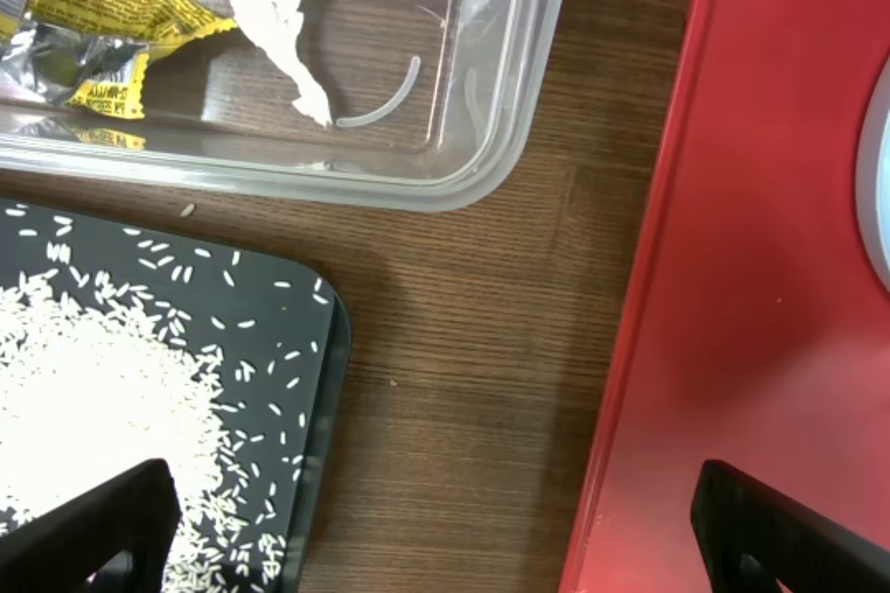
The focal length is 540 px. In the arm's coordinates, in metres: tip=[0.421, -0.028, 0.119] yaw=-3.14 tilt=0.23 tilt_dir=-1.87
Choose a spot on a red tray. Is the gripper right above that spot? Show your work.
Red tray: at (780, 376)
Spot straight below the gripper: (415, 308)
Error right in the image ~ 0.166 m
Error up in the image ~ -0.033 m
Image right, in the arm's axes = (cos(yaw), sin(yaw)) = (cos(-3.14), sin(-3.14)) = (-1.000, -0.002)
Image up, in the arm's axes = (-sin(yaw), cos(yaw)) = (0.002, -1.000)
Move = error right * image right + error up * image up = 0.166 * (-1.000, -0.002) + (-0.033) * (0.002, -1.000) = (-0.166, 0.033) m
Goal = tip + move = (0.421, -0.028) + (-0.166, 0.033) = (0.255, 0.005) m
Distance to move = sqrt((-0.166)**2 + 0.033**2) = 0.169 m
Lined up (within 0.02 m)? 0.169 >= 0.02, so no
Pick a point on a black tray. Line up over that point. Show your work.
Black tray: at (297, 313)
Spot straight below the gripper: (415, 308)
Error right in the image ~ -0.047 m
Error up in the image ~ -0.001 m
Image right, in the arm's axes = (cos(yaw), sin(yaw)) = (cos(-3.14), sin(-3.14)) = (-1.000, -0.002)
Image up, in the arm's axes = (-sin(yaw), cos(yaw)) = (0.002, -1.000)
Move = error right * image right + error up * image up = -0.047 * (-1.000, -0.002) + (-0.001) * (0.002, -1.000) = (0.047, 0.001) m
Goal = tip + move = (0.421, -0.028) + (0.047, 0.001) = (0.468, -0.027) m
Distance to move = sqrt(0.047**2 + 0.001**2) = 0.047 m
Lined up before the move (within 0.02 m)? 0.047 >= 0.02, so no
